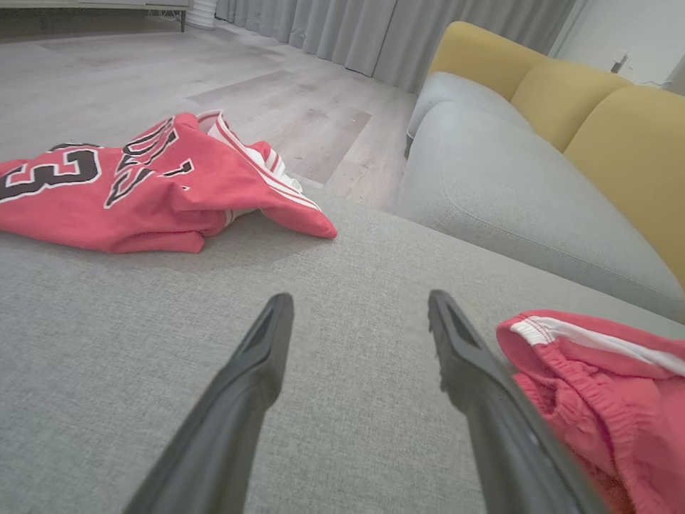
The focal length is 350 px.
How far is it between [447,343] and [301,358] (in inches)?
5.98

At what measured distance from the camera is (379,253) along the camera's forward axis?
13.42 inches

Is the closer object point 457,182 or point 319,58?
point 457,182

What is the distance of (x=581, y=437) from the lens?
19.2cm

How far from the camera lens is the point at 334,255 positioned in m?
0.317

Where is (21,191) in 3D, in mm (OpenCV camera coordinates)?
(-232, -47, 255)

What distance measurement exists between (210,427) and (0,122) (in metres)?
1.423

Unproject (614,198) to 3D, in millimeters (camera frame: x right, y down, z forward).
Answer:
(839, -181, 1026)

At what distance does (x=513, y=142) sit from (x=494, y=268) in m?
0.866

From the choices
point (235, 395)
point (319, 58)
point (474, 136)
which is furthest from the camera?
point (319, 58)

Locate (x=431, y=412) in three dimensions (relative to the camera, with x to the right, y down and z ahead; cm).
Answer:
(5.6, 9.8, 21.1)

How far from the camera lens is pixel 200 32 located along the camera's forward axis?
2.725 meters

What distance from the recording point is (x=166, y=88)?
62.84 inches

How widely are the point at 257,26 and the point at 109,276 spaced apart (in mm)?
4047

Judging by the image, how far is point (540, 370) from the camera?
23.5 centimetres

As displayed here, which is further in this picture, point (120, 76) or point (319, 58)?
point (319, 58)

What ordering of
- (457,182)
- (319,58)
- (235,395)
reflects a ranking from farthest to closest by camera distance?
1. (319,58)
2. (457,182)
3. (235,395)

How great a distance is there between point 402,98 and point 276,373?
3434 millimetres

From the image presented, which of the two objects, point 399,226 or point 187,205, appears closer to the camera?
point 187,205

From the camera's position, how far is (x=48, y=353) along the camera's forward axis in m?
0.188

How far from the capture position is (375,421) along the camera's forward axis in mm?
199

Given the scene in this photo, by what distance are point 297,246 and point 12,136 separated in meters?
1.152

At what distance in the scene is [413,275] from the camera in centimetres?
32.4
